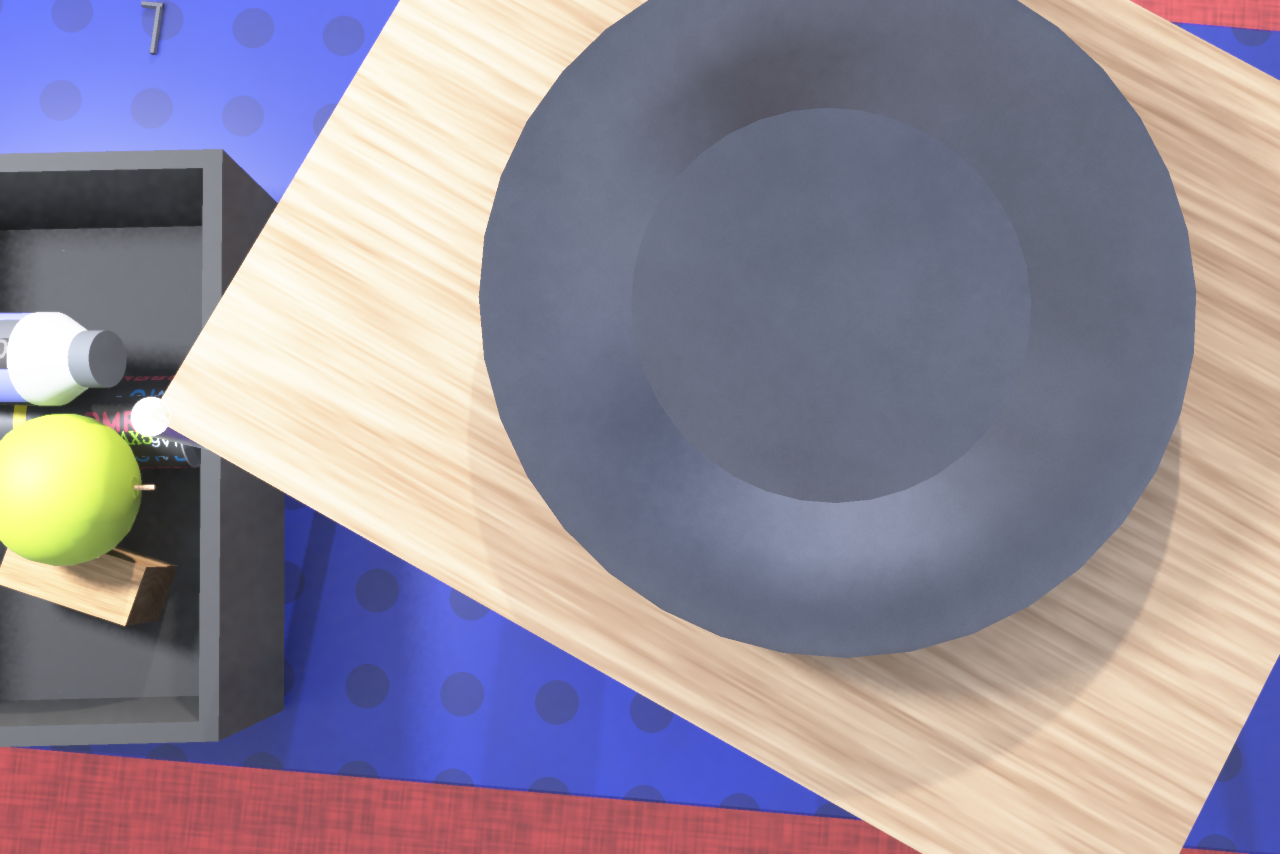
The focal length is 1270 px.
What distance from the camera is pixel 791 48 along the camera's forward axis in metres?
0.47

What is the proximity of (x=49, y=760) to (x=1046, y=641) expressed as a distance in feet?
3.92

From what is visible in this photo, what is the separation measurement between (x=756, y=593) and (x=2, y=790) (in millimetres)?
1180

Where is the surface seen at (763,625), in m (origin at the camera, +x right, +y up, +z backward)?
(0.043, -0.069, -0.443)

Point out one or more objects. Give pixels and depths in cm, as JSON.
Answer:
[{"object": "plate", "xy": [837, 313], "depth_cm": 46.8}, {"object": "bottle", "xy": [54, 359], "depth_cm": 65.9}]

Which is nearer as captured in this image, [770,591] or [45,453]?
[770,591]

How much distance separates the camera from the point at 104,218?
749 millimetres

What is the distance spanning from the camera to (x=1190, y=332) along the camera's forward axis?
0.45 metres

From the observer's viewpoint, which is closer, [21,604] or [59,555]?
[59,555]

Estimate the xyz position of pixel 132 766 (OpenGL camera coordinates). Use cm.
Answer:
(-53.3, -35.6, -133.7)

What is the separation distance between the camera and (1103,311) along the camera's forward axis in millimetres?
461

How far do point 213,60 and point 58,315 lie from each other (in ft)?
0.67

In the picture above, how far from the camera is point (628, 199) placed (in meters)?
0.47

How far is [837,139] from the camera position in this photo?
47.4 centimetres

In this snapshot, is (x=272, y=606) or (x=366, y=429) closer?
(x=366, y=429)

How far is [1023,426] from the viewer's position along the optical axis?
46.2 cm

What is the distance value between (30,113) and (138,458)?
237 millimetres

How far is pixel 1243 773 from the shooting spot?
2.461 ft
